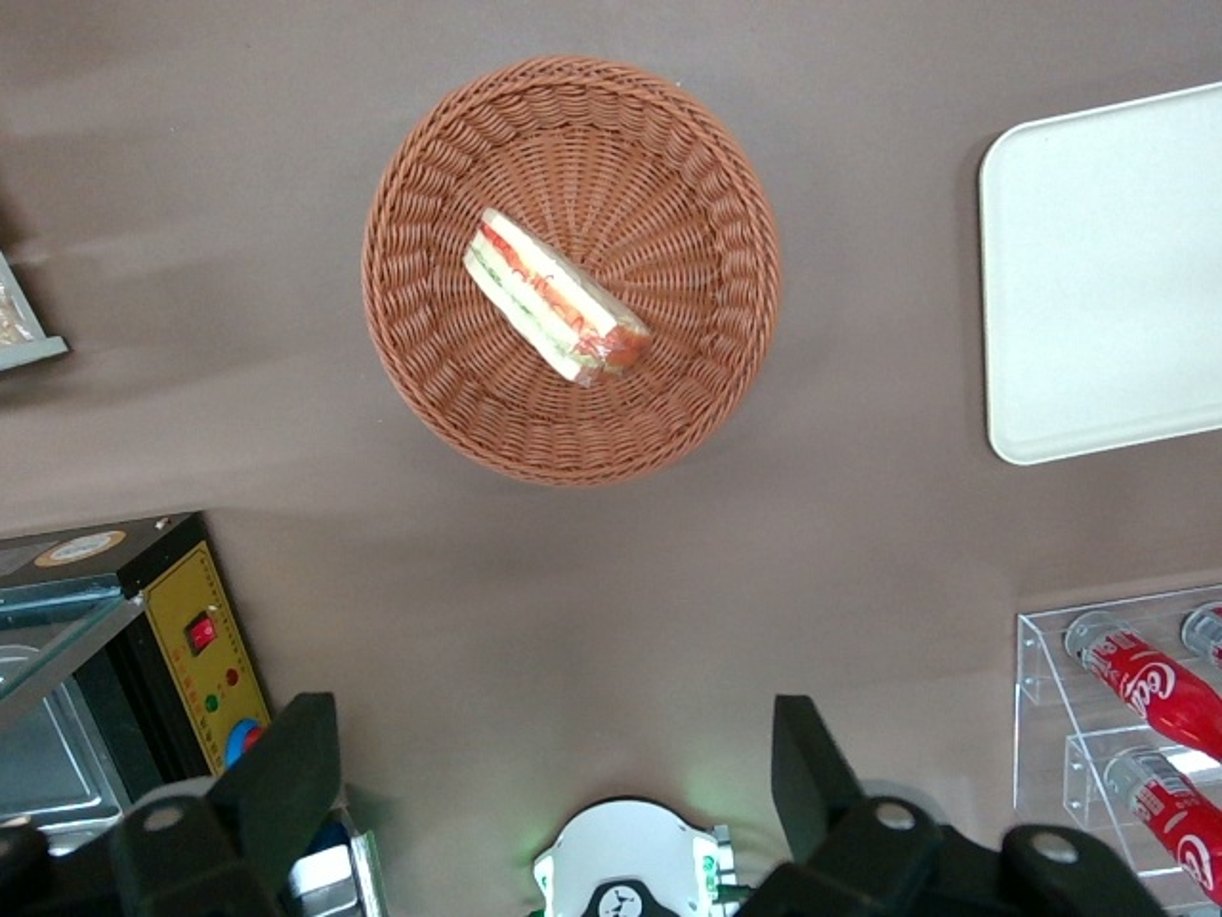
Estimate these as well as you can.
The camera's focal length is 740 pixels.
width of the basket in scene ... 11in
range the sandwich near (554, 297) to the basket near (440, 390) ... 5in
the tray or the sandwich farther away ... The tray
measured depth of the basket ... 22in
